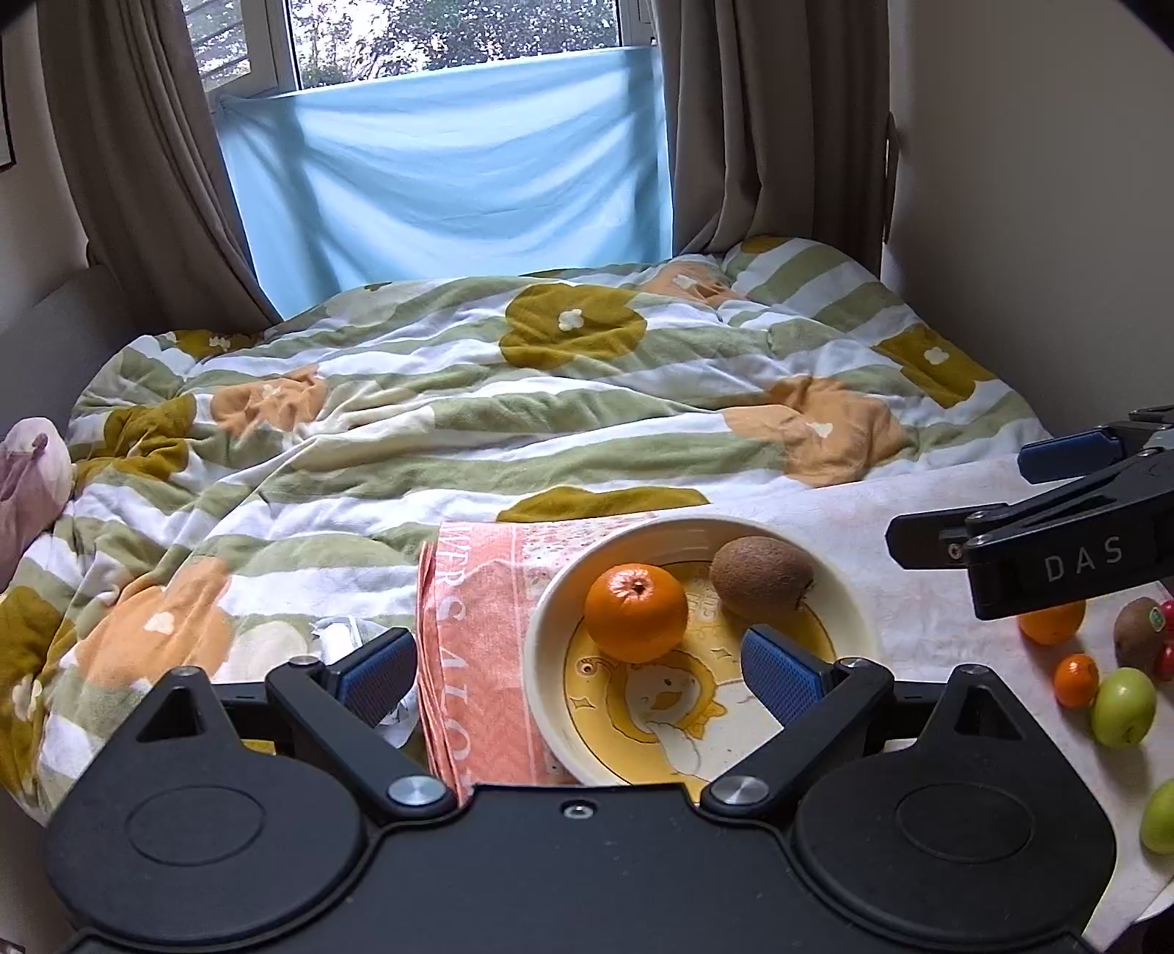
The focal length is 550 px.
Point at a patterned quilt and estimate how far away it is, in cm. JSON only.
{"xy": [266, 485], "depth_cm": 74.8}
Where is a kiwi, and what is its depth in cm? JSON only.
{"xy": [760, 577], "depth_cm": 29.5}
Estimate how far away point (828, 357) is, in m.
0.83
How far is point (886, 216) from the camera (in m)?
1.16
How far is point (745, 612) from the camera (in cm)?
30.3
